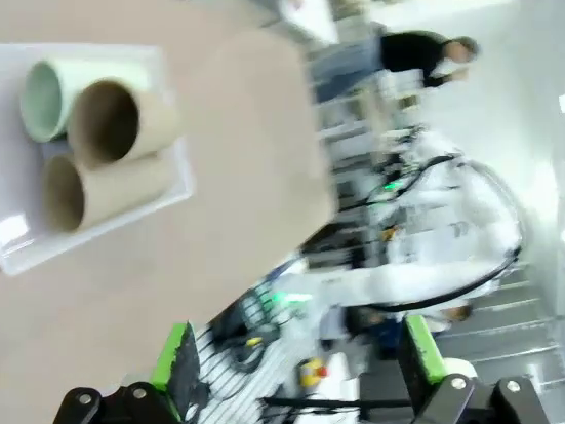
The range from the camera to the spot at x=16, y=392 is 28.5 cm.
Of the spot at x=201, y=419 and the mint cup at x=46, y=95, the lower depth value goes to the mint cup at x=46, y=95.
From the lens, the spot at x=118, y=14 is about 48.2 cm away.
The vector from the mint cup at x=46, y=95 to the spot at x=201, y=419 has a length of 70.0 cm.
Between the spot at x=325, y=291 and the spot at x=495, y=214, the more distant from the lens is the spot at x=325, y=291.
The image puts the spot at x=390, y=9 at a depth of 369.8 cm.
Measured in 3D, the distance from the spot at x=16, y=392 to the spot at x=118, y=14 is 53.2 cm.
The spot at x=258, y=332 is at a depth of 91.3 cm.
